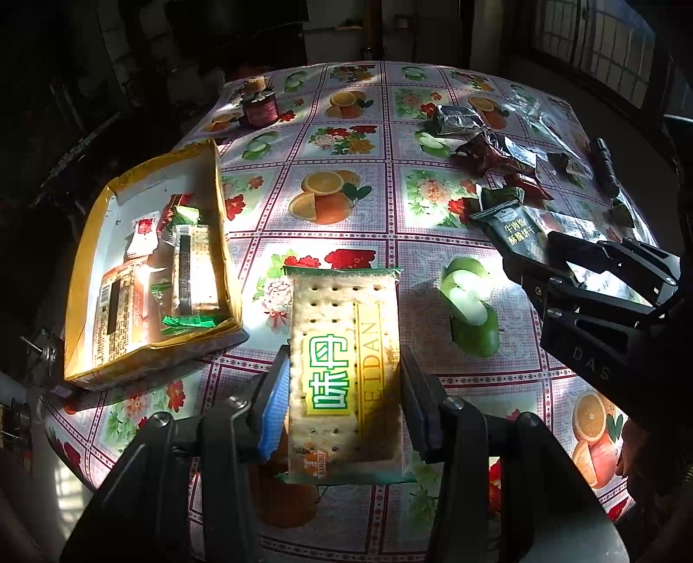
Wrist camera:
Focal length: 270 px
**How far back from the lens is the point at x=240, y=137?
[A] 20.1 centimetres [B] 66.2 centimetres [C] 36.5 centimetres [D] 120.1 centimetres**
C

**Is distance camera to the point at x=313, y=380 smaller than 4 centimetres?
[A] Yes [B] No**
B

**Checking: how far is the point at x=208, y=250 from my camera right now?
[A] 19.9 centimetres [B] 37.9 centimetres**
A

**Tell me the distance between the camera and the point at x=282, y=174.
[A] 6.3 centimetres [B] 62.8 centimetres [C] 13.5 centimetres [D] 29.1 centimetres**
D

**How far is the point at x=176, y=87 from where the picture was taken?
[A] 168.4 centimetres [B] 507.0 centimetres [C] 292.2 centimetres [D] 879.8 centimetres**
A

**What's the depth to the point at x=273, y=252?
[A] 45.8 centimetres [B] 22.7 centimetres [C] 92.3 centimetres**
B

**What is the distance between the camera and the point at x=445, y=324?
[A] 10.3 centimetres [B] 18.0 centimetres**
B

